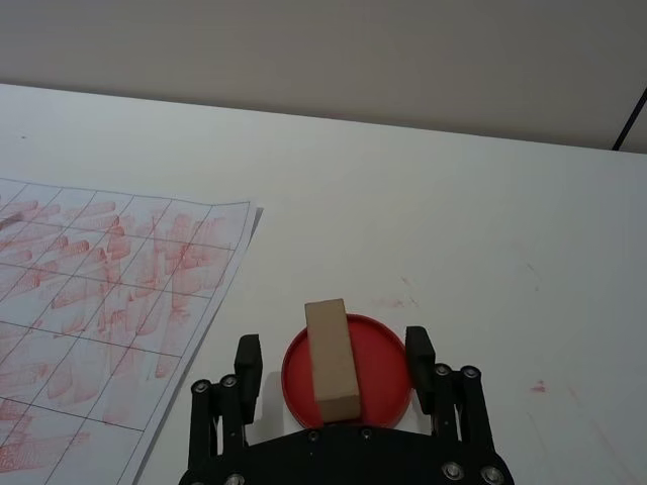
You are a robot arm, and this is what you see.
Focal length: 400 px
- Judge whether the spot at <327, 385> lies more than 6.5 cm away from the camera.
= yes
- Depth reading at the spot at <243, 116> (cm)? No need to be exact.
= 36
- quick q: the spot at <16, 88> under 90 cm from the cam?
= yes
